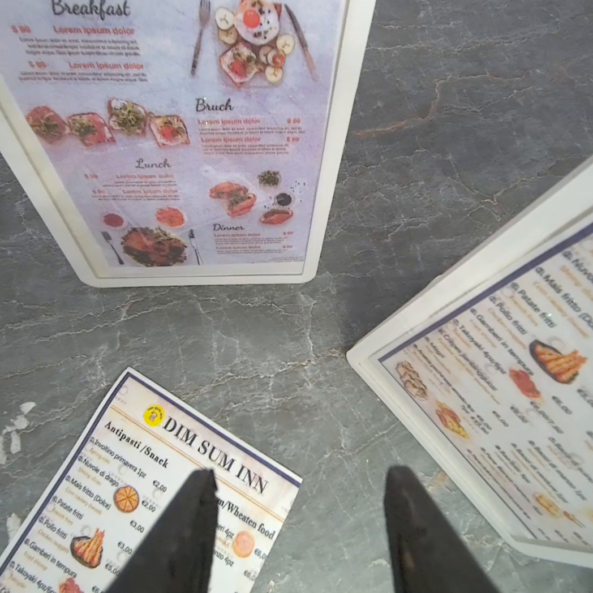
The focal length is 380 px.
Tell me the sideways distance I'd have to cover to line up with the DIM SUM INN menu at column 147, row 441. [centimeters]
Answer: My estimate is 9.6 centimeters to the left.
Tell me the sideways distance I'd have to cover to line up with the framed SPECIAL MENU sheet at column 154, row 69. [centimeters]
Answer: My estimate is 5.8 centimeters to the left.
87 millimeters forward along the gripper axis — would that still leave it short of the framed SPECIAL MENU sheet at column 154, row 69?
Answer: Yes.
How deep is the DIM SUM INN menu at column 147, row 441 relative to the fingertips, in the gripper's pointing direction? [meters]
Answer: 0.116 meters or so.
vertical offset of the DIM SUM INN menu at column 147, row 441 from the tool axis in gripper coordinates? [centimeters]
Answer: Move 11.8 centimeters down.
